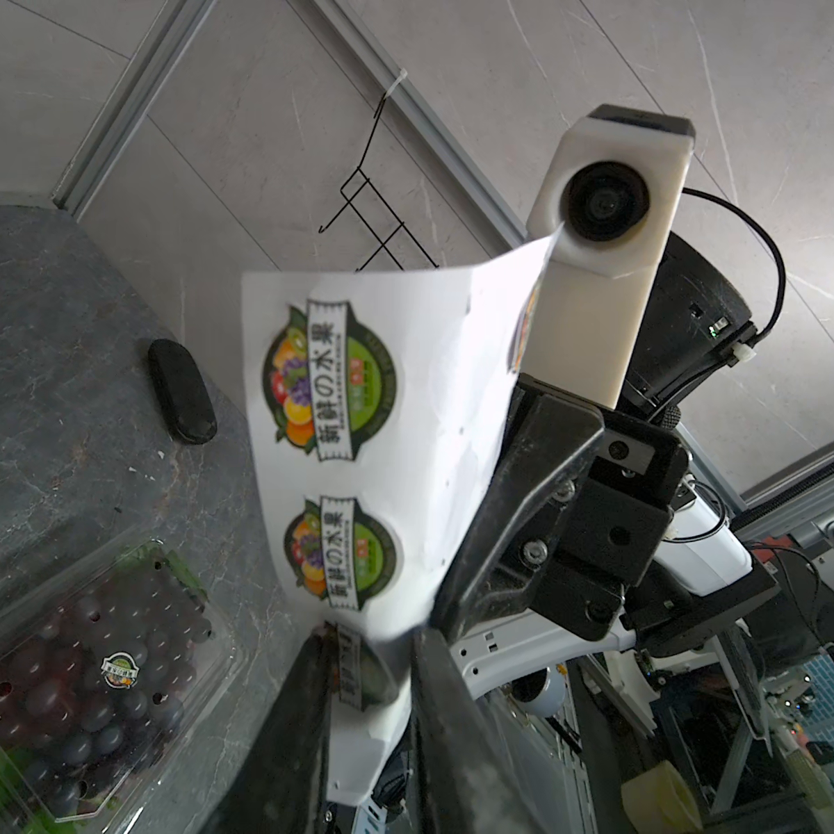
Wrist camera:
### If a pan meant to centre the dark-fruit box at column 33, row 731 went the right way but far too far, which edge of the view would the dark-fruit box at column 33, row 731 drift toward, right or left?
Right

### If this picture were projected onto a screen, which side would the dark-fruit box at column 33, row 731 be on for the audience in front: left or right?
Left

